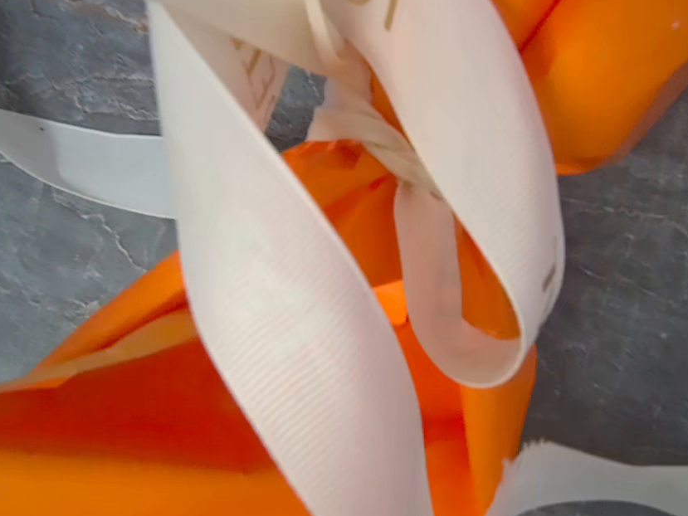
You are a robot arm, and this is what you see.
Give me the range from the camera to the spot at (21, 338). Tell me briefly.
=> Estimated at 20.1 centimetres.
Compare the depth of the spot at (69, 442) and the spot at (23, 223). Which is farther? Tell me briefly.
=> The spot at (23, 223) sits farther back.
which one is more distant the spot at (353, 11) or the spot at (148, 142)
Tell me briefly.
=> The spot at (148, 142) sits farther back.
